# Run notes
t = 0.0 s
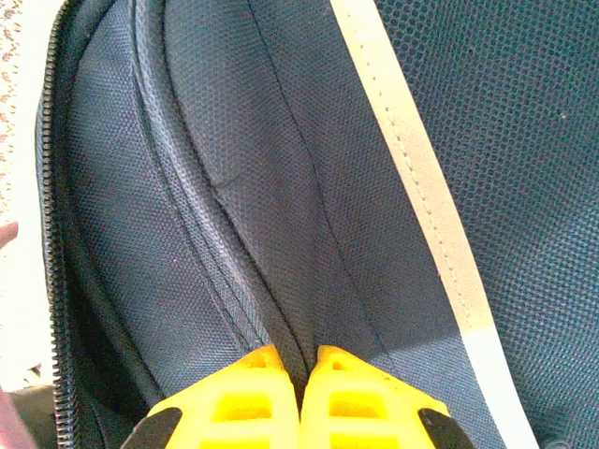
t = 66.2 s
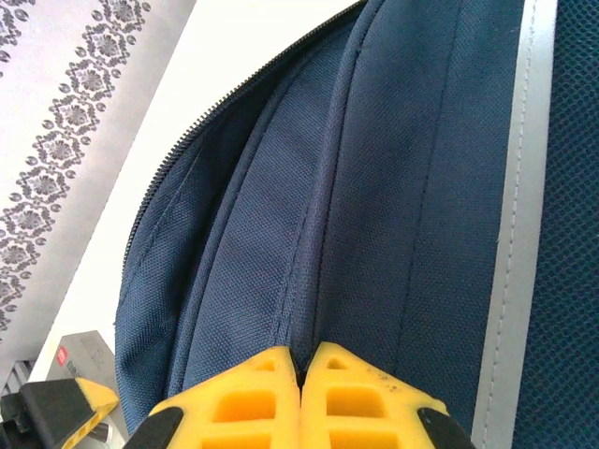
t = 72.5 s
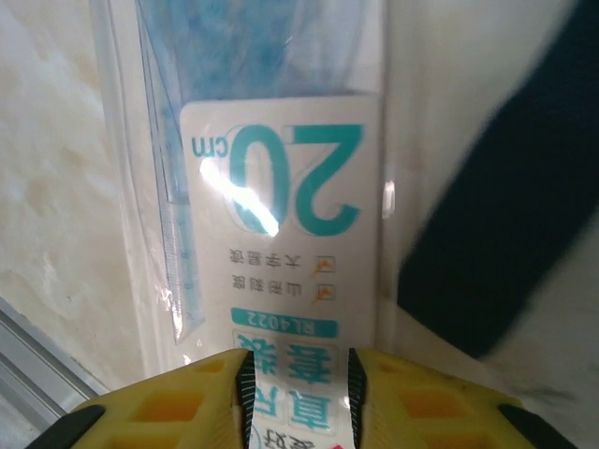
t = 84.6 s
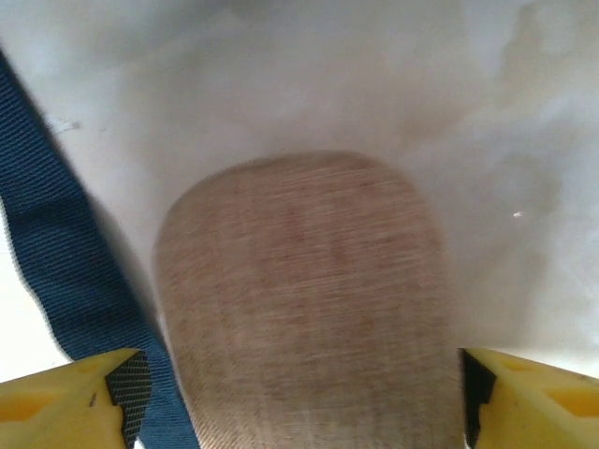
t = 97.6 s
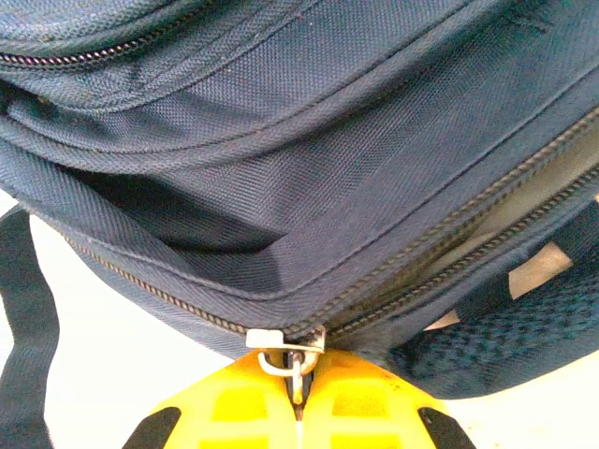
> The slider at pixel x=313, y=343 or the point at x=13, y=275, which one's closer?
the slider at pixel x=313, y=343
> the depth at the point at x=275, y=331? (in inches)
3.0 inches
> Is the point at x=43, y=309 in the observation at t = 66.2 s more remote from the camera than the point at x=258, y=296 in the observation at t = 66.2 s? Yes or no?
yes
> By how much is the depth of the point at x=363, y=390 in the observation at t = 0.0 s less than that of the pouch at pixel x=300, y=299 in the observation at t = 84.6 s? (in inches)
1.1 inches
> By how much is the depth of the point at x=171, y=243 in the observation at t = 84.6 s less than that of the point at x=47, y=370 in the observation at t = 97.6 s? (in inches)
3.1 inches
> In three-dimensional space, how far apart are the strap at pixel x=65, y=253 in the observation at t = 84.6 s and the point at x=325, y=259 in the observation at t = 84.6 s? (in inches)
3.0 inches
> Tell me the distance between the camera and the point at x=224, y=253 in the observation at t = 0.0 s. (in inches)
3.1 inches
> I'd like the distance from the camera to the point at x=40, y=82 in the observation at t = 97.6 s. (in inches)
4.1 inches
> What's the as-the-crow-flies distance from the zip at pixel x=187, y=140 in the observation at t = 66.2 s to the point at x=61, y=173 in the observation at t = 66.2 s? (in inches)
22.9 inches
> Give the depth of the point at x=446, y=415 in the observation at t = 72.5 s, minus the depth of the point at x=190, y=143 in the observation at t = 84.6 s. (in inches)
-1.0 inches
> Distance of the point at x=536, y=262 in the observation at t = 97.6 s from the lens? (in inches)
5.0 inches
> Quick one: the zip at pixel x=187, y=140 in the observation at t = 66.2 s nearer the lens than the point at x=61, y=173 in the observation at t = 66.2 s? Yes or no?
yes
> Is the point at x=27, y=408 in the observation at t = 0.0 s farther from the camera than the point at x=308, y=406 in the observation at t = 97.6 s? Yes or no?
yes
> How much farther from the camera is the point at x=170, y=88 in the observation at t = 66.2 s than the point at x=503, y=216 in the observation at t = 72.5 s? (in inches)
19.2 inches
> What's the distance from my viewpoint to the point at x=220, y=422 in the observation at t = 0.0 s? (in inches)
2.4 inches
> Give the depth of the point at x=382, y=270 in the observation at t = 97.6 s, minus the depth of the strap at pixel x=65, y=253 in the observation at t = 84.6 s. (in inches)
-1.1 inches
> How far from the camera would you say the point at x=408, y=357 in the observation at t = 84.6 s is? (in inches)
3.9 inches
